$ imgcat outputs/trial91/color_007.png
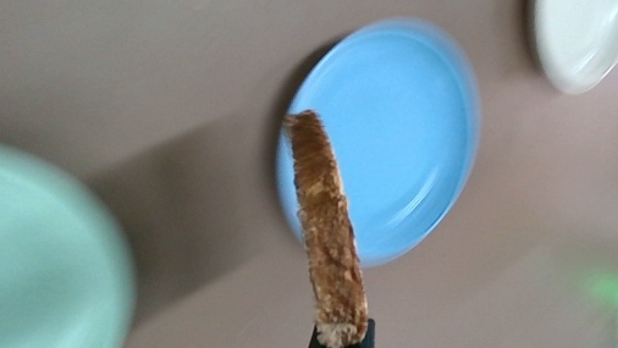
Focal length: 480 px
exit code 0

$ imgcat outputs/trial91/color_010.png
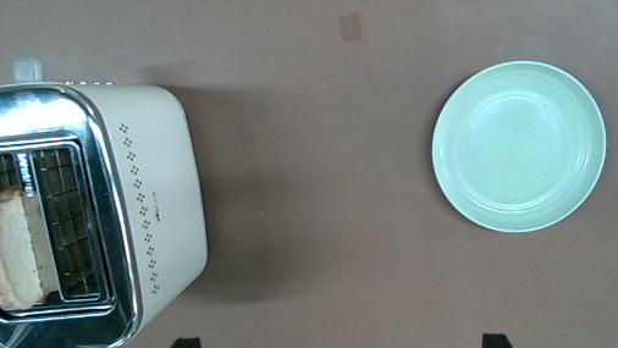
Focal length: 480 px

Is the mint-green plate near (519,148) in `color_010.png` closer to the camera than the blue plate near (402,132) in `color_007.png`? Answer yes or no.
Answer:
No
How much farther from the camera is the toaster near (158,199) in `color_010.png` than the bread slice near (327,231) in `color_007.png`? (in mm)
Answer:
330 mm
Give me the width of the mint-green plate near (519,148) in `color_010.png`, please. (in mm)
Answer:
Around 201 mm
